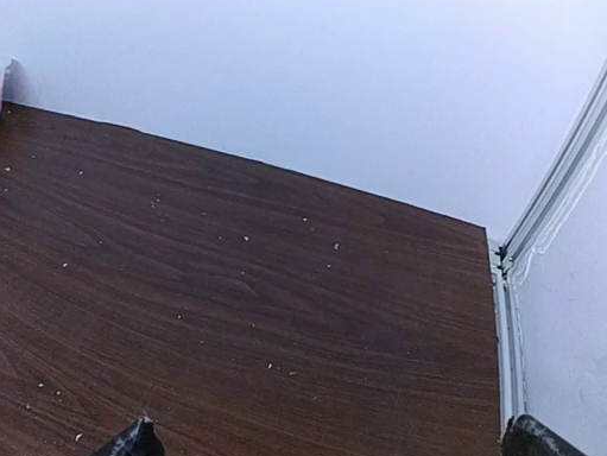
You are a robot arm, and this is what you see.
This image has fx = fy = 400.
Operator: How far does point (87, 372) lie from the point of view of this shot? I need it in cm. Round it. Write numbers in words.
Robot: thirty-three centimetres
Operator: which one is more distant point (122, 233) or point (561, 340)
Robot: point (122, 233)
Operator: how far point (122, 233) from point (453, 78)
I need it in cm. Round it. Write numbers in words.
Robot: forty-five centimetres
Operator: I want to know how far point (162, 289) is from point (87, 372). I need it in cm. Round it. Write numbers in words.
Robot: twelve centimetres
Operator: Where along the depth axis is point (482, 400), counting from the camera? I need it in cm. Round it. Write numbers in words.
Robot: thirty-seven centimetres
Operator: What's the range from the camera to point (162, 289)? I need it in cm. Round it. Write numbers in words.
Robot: forty-two centimetres
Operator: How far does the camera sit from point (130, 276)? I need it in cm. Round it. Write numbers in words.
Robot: forty-two centimetres
